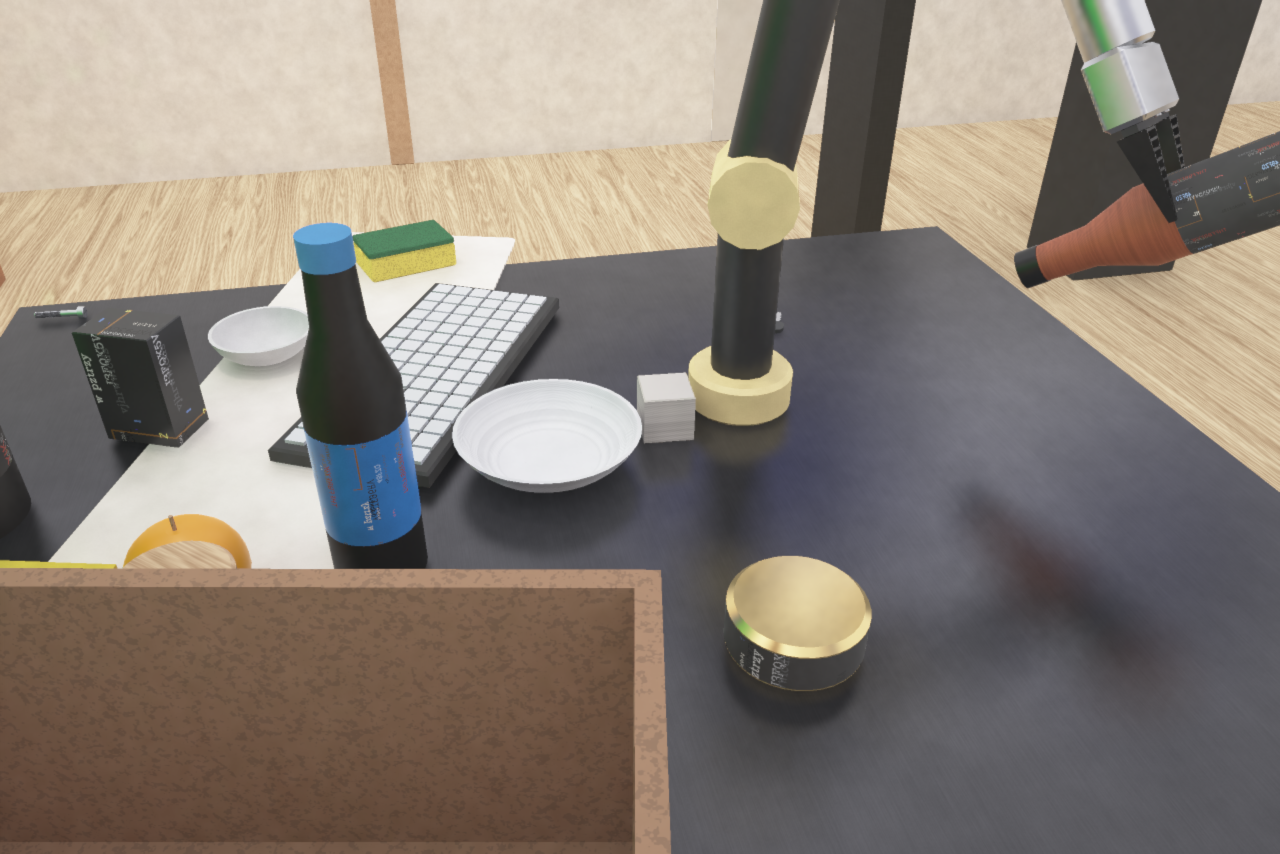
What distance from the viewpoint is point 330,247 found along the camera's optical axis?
511 millimetres

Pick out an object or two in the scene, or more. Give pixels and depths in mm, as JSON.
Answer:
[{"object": "box", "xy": [142, 376], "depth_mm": 723}]

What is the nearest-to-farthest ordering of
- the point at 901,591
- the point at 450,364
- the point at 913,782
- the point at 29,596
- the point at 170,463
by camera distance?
the point at 29,596, the point at 913,782, the point at 901,591, the point at 170,463, the point at 450,364

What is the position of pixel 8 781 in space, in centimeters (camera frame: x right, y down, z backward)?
(-29.0, 16.3, -45.1)

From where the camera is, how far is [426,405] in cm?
77.9

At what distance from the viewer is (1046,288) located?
273.3cm

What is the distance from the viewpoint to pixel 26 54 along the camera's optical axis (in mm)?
3088

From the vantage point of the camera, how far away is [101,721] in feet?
1.41

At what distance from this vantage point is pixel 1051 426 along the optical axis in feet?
2.62

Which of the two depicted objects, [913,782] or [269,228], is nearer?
[913,782]

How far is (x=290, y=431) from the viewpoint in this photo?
75.2 cm

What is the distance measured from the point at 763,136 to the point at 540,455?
0.28 meters

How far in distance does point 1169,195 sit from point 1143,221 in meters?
0.02

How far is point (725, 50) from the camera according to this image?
11.899ft

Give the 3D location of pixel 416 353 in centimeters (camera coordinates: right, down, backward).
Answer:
(-19.4, -6.4, -84.9)

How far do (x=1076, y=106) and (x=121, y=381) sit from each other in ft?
8.64

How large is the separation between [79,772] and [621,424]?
425mm

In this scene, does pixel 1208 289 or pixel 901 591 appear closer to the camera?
pixel 901 591
